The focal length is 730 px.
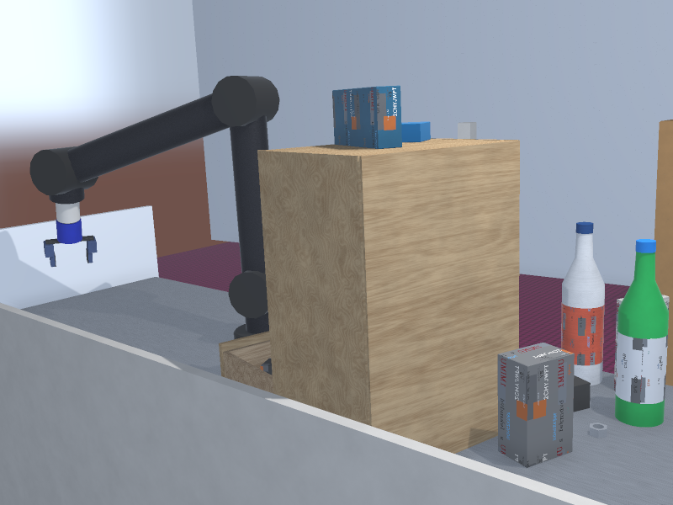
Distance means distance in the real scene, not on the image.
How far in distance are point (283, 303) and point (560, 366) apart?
43.2 cm

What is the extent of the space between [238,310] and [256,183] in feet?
0.937

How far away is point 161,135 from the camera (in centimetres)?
161.5

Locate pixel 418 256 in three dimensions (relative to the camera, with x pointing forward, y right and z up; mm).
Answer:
(1030, 115, -5)

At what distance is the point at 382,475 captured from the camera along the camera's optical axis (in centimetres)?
91.3

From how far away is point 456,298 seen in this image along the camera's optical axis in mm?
1086

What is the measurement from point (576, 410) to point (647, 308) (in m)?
0.224

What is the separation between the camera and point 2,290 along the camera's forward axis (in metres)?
2.055

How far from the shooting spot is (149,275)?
2410 millimetres

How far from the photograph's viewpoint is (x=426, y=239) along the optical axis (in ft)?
3.396

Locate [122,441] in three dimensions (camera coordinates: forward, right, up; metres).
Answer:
(1.344, -0.392, -0.346)

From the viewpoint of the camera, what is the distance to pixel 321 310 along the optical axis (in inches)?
42.44

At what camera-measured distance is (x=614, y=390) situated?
1.339 m

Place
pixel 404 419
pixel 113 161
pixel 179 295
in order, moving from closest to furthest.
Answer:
pixel 404 419, pixel 113 161, pixel 179 295

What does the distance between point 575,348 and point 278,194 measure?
0.640 m

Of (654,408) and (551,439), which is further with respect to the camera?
(654,408)

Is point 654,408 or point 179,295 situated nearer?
point 654,408
